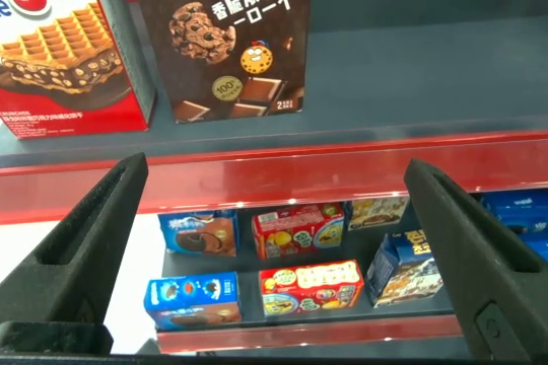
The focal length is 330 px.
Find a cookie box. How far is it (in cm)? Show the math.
Location: (309, 288)
Edge pixels: (262, 294), (363, 282)
Span in the image = sqrt((363 - 262)^2 + (294 - 282)^2) = 102 px
Physical span ≈ 14.4 cm
Distance from the camera = focal length * physical span / span in the image = 330 * 14.4 / 102 = 46.6 cm
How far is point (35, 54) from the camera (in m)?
0.18
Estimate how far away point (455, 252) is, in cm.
9.3
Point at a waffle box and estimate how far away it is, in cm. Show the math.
Location: (230, 42)
Edge pixels: (158, 61), (304, 61)
Span in the image = 304 - 158 = 146 px
Physical span ≈ 8.6 cm
Distance from the camera = focal length * physical span / span in the image = 330 * 8.6 / 146 = 19.4 cm
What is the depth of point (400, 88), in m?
0.24
